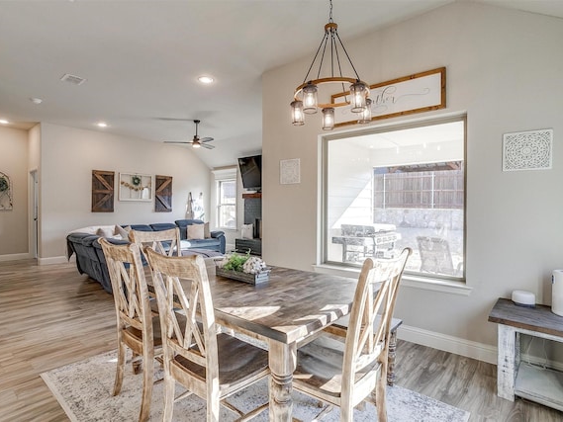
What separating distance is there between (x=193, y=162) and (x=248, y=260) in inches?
299

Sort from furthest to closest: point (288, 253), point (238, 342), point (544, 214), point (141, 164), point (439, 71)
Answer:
1. point (141, 164)
2. point (288, 253)
3. point (439, 71)
4. point (544, 214)
5. point (238, 342)

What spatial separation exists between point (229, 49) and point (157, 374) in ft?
10.6

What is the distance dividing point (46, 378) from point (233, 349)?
1638 mm

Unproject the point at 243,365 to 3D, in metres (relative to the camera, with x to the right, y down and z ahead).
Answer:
(-0.19, 0.77, 1.54)

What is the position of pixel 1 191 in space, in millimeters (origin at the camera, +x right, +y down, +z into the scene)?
(-6356, -449, 6926)

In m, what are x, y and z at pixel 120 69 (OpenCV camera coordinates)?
(-2.07, -1.81, 3.93)

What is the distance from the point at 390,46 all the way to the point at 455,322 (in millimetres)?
2615

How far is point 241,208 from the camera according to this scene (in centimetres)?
850

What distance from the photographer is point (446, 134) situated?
9.41 ft

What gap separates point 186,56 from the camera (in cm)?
359

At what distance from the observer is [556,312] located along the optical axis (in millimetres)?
2092

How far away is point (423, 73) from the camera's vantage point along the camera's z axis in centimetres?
278

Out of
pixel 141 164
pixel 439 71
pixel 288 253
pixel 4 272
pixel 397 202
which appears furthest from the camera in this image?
pixel 141 164

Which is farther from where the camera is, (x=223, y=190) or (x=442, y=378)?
(x=223, y=190)

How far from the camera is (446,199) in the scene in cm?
288

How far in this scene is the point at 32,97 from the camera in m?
4.93

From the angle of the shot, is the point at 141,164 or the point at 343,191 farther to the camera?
the point at 141,164

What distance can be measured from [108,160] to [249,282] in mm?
6937

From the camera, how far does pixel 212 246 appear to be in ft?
24.0

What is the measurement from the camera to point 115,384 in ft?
6.69

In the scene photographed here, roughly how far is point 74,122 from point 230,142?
3.38 metres
